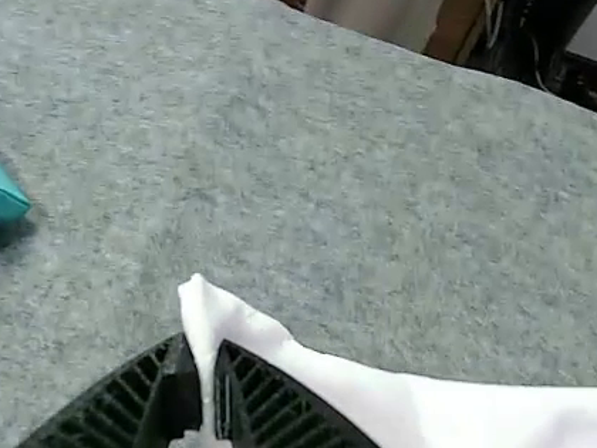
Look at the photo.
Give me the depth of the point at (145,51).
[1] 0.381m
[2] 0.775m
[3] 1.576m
1
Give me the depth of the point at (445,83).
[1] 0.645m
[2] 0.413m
2
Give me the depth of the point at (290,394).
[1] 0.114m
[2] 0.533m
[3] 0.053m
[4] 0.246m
1
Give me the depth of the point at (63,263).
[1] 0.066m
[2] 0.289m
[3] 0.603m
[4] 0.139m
2
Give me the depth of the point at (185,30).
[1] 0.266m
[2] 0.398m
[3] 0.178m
2
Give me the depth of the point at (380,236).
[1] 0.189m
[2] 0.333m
2
